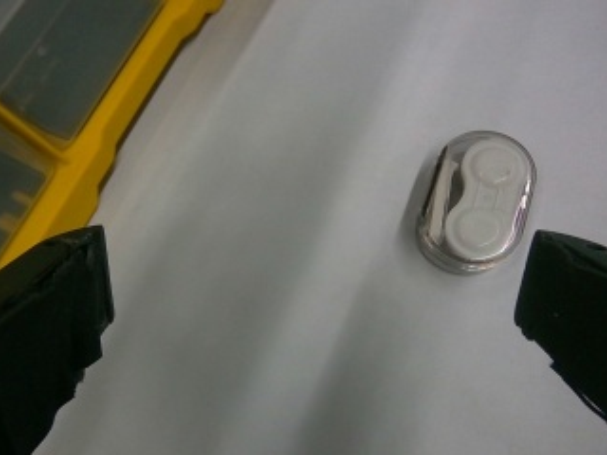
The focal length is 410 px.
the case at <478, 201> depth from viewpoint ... 17.9 cm
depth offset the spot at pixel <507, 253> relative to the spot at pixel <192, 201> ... -4.1 cm
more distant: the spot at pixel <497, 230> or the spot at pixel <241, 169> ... the spot at pixel <241, 169>
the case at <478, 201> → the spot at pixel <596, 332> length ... 11.0 cm
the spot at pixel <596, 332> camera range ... 7.5 cm
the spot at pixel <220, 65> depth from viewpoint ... 24.4 cm
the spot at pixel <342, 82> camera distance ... 22.9 cm
